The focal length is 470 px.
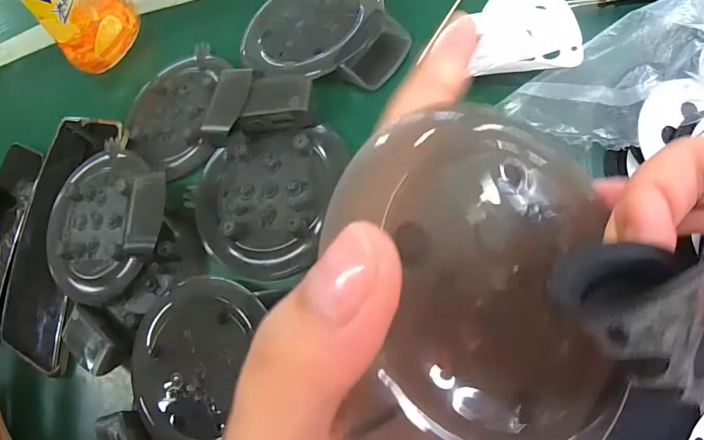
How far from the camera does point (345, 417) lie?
0.080m

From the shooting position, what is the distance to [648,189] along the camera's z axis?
0.291 feet

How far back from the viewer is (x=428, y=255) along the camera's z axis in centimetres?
9.5

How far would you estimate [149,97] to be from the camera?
0.964ft

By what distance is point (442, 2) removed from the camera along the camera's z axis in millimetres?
272
